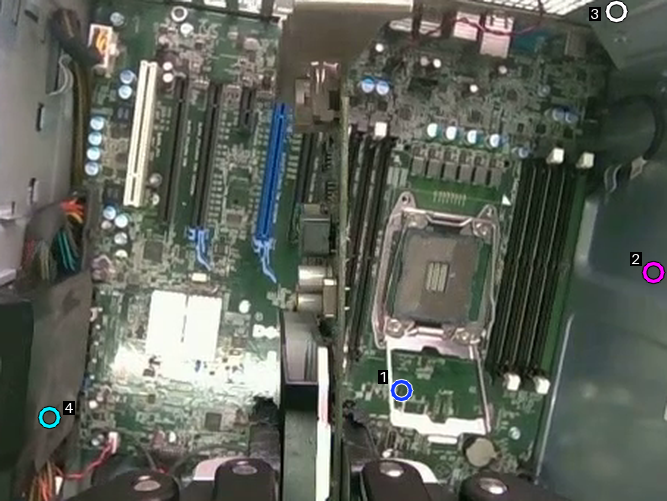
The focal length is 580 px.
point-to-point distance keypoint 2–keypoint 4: 32.8 centimeters
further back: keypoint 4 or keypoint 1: keypoint 1
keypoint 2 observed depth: 32.7 centimeters
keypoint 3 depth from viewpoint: 30.7 centimeters
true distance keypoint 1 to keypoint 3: 25.2 centimeters
